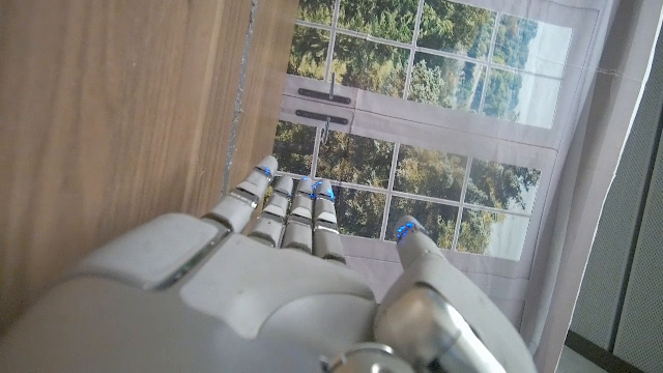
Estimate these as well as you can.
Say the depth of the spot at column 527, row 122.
Close to 58.9 centimeters.
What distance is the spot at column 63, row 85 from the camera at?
Its depth is about 9.6 centimeters.
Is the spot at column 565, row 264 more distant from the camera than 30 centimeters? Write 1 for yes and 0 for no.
1
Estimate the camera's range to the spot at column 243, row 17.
Looks like 25.5 centimeters.
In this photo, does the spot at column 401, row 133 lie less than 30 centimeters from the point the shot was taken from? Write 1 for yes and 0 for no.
0
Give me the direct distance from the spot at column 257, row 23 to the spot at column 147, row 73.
That's roughly 20.8 centimeters.
